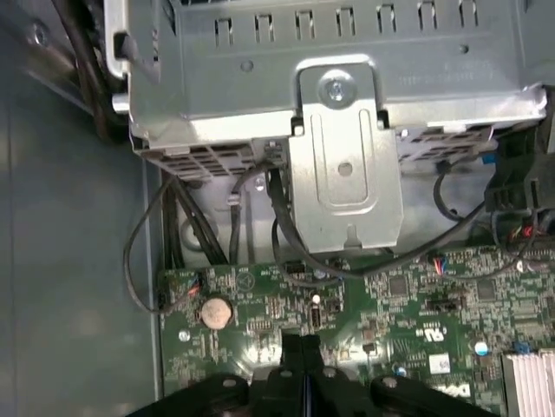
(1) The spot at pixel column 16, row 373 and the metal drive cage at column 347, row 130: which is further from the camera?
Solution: metal drive cage at column 347, row 130
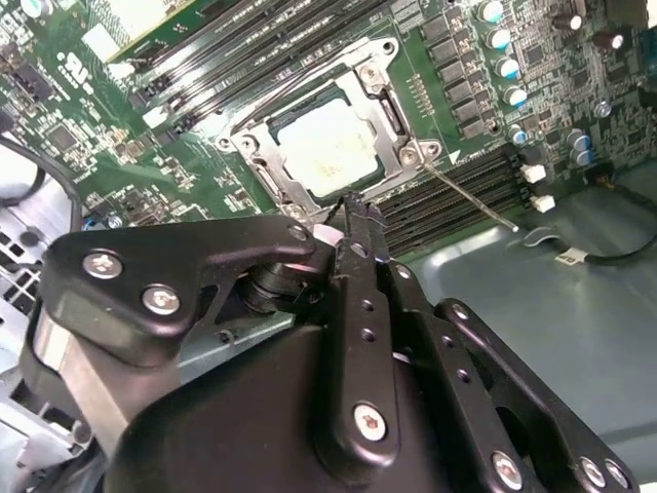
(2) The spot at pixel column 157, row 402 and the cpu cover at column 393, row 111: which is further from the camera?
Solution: cpu cover at column 393, row 111
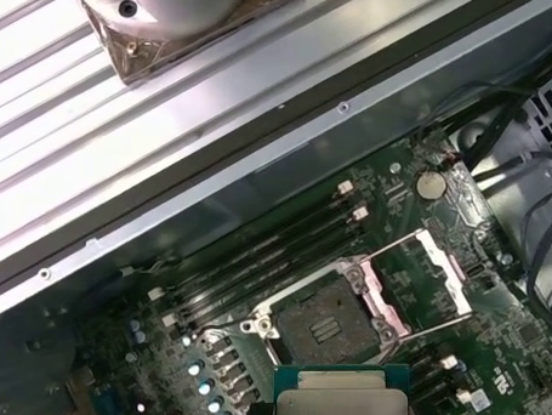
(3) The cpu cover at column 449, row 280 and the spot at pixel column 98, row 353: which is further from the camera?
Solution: spot at pixel column 98, row 353
